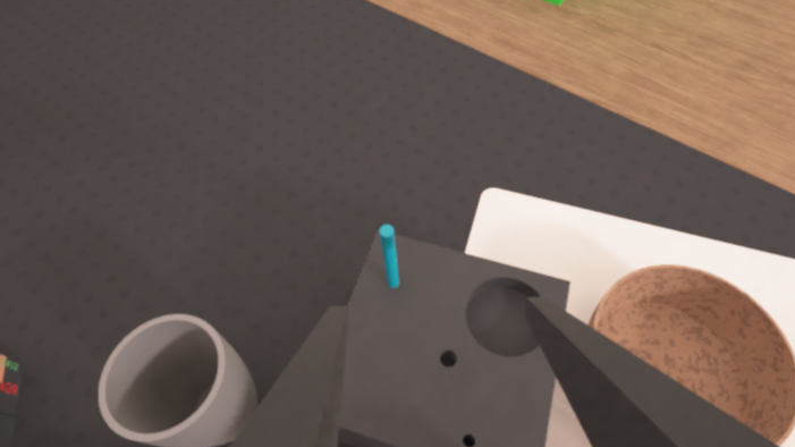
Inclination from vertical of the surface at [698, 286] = 4°
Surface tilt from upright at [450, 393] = 90°
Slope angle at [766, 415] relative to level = 82°
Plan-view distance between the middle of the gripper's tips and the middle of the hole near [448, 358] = 0.010 metres
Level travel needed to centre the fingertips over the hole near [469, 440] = 0.035 metres
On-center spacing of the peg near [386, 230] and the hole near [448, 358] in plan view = 0.050 metres
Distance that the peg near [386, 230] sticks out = 0.057 metres
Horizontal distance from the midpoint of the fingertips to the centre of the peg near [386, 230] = 0.051 metres
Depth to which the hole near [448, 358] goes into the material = 0.012 metres
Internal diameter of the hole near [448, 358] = 0.009 metres
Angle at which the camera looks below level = 59°
